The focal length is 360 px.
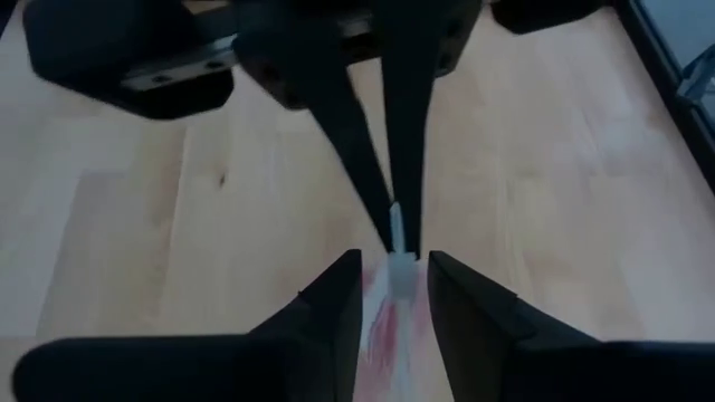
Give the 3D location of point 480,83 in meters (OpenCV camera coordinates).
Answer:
(0.133, -0.132, 0.397)

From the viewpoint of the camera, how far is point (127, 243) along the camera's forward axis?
0.298 m

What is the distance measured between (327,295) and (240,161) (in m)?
0.289

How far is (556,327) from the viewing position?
0.062 meters

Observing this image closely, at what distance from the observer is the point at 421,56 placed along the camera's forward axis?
0.107 metres

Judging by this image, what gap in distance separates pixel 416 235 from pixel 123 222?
11.37 inches

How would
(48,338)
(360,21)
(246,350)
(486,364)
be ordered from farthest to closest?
(48,338) > (360,21) > (486,364) > (246,350)

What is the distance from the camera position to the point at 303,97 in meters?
0.111

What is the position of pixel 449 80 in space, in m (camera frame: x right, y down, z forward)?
(0.097, -0.133, 0.395)

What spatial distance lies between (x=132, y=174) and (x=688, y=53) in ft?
1.987

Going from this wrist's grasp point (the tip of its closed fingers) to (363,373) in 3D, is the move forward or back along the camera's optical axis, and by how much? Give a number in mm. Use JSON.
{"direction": "forward", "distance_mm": 160}

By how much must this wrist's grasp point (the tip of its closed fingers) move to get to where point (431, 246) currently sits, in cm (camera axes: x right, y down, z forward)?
(5.1, 2.0, 20.6)

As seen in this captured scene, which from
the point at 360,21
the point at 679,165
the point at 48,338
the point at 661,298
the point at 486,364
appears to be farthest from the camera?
the point at 679,165

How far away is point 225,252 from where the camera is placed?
300 millimetres

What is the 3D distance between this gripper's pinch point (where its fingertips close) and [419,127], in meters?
0.042

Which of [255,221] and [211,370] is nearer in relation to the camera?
[211,370]

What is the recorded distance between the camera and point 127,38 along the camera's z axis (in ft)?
0.334

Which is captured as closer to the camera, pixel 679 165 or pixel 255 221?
pixel 255 221

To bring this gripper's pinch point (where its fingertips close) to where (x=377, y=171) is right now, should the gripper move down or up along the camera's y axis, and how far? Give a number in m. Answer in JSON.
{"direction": "up", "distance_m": 0.028}

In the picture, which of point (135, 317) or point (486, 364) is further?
point (135, 317)

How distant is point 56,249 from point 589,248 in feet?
1.496

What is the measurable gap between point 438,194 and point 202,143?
228 millimetres

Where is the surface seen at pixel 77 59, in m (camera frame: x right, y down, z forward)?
(-0.082, -0.041, 0.104)

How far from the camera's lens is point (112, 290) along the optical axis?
0.281 metres

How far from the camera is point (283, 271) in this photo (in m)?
0.297

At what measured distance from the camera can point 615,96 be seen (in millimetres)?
403

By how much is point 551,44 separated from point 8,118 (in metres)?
0.582
